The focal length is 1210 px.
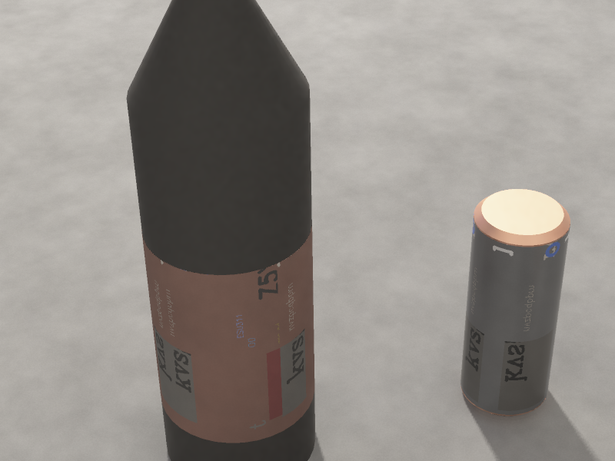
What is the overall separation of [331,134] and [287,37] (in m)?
0.183

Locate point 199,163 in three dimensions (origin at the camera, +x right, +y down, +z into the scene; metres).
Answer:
(-0.049, -0.031, 0.555)

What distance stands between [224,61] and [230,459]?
0.236m

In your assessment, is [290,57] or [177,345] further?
[177,345]

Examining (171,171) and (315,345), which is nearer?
(171,171)

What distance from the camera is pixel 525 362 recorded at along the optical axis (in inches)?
27.53

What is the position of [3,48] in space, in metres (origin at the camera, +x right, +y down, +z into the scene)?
(-0.285, -0.170, 1.136)

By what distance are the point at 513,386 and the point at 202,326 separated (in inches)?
8.00

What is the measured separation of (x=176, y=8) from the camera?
1.795ft

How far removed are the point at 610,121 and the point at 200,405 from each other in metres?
0.512

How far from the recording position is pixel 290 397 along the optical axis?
65.7 centimetres

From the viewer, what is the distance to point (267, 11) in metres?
1.194

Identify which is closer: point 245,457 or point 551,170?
point 245,457

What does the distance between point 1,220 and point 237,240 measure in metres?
0.379

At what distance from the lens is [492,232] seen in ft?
2.157

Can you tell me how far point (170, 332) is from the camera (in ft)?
2.062

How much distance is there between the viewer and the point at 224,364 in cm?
62.6

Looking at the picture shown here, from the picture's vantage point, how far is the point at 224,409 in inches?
25.37

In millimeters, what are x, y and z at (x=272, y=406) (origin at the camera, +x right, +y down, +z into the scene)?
(-19, 94, 650)

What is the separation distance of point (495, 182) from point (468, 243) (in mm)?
84

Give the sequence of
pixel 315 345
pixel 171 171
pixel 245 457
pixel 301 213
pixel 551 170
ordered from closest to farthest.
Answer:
pixel 171 171 < pixel 301 213 < pixel 245 457 < pixel 315 345 < pixel 551 170

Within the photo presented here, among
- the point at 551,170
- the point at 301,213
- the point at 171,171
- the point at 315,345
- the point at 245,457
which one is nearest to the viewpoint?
the point at 171,171

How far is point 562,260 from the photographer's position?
2.199ft
